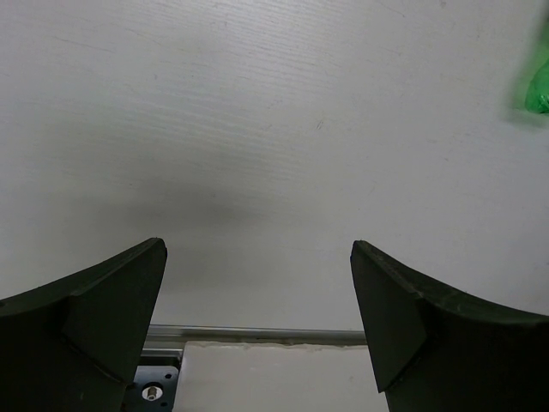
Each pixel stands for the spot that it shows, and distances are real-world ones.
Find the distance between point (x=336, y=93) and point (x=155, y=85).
Straight line: 12.9 cm.

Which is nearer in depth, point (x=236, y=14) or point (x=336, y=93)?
Point (x=236, y=14) is closer.

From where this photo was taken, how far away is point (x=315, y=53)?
Somewhere near 23.5 cm.

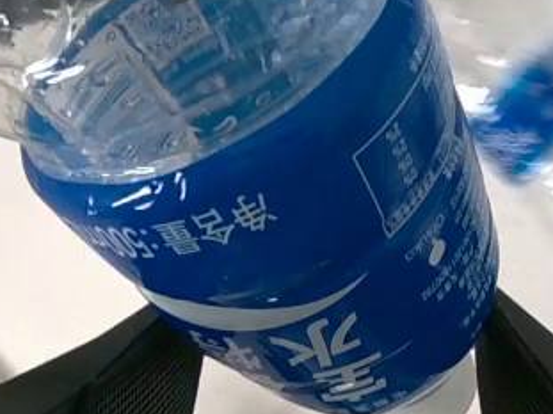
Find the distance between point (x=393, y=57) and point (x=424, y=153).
Straight line: 1.3 cm.

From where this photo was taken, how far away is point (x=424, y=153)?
Somewhere near 8.6 cm.

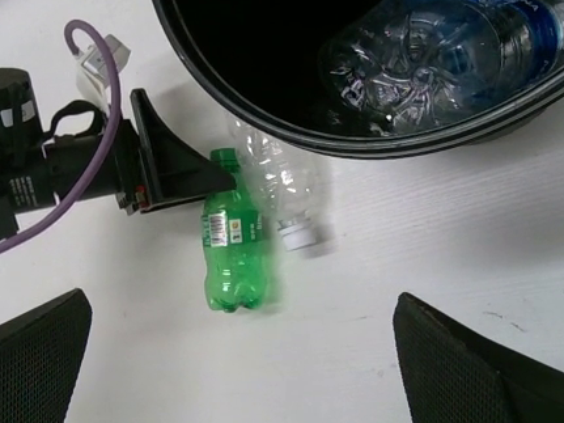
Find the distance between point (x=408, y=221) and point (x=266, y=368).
Straight line: 21.7 cm.

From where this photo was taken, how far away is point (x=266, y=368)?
Somewhere near 53.9 cm.

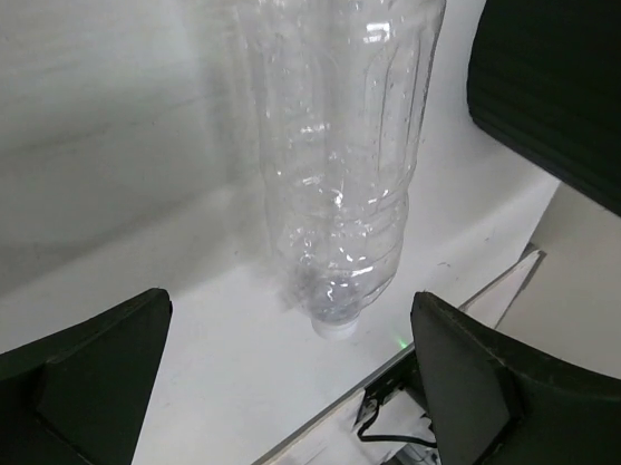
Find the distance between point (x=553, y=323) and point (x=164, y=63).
Straight line: 80.2 cm.

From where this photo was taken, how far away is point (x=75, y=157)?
Somewhere near 14.3 cm.

